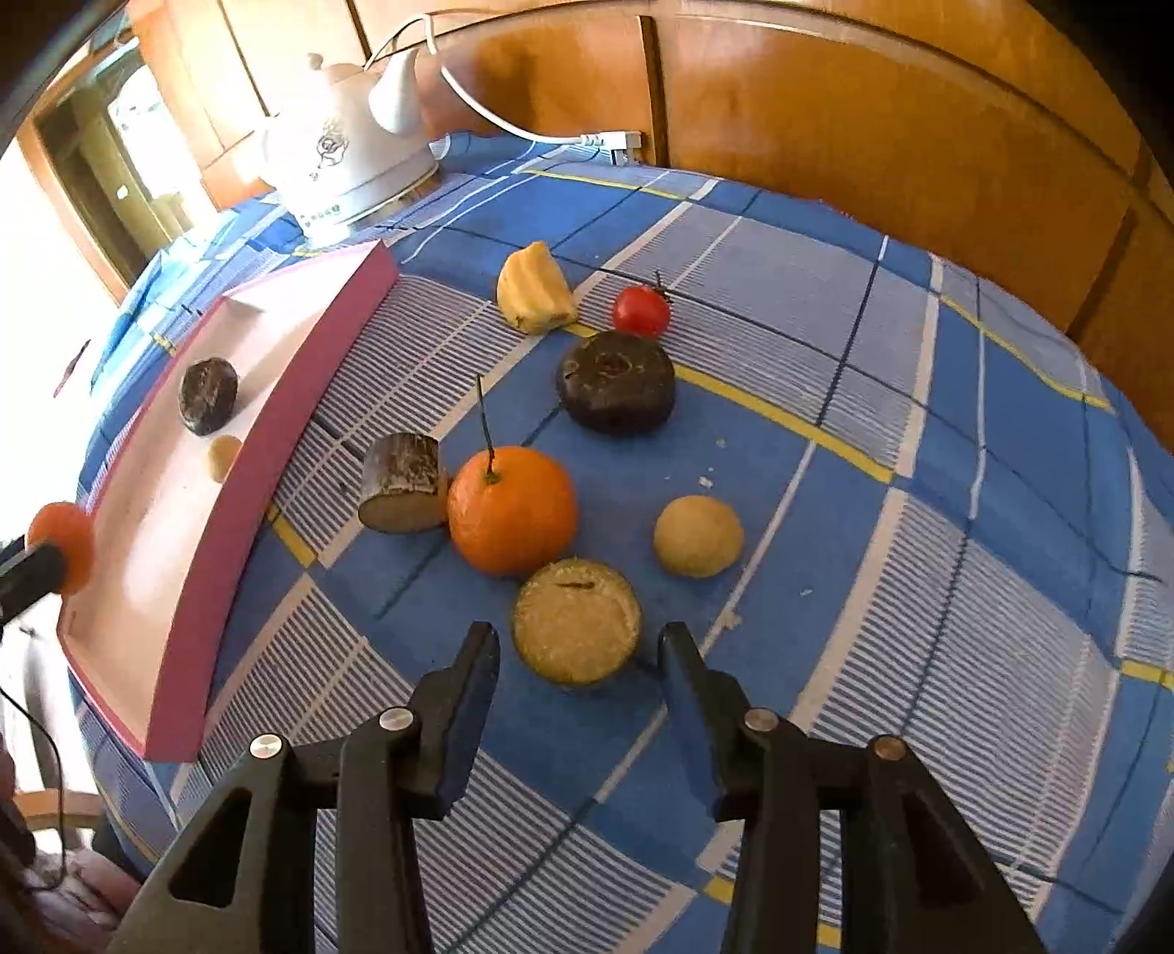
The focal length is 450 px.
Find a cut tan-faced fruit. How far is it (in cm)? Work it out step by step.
Location: (577, 621)
Edges: (510, 622), (641, 622)
Size in the image = 641 - 510 = 131 px
Real size ≈ 3.4 cm
Depth = focal length × real size / size in the image = 450 × 3.4 / 131 = 11.7 cm
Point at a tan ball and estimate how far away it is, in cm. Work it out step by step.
Location: (698, 534)
Edges: (652, 536), (744, 536)
Size in the image = 744 - 652 = 92 px
Real size ≈ 2.8 cm
Depth = focal length × real size / size in the image = 450 × 2.8 / 92 = 13.7 cm
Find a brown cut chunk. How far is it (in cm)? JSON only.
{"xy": [404, 481], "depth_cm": 13.5}
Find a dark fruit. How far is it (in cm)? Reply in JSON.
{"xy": [617, 380], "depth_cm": 15.5}
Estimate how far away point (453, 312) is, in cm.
21.7
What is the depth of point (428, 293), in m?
0.226
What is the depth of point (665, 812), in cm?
10.8
